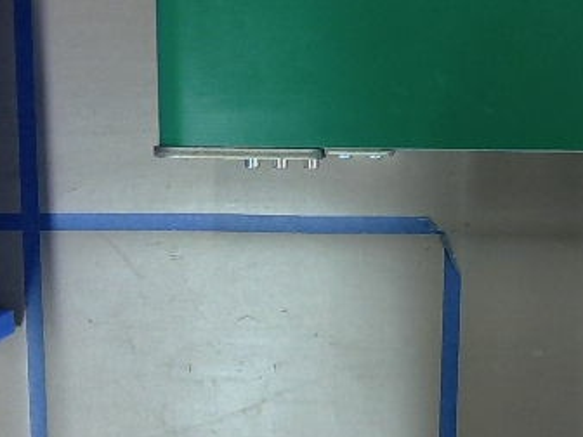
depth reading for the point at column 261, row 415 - 47.7 cm.
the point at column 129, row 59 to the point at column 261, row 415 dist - 21.6 cm.
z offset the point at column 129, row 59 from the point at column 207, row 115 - 7.2 cm.
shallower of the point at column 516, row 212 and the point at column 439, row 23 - The point at column 439, row 23.
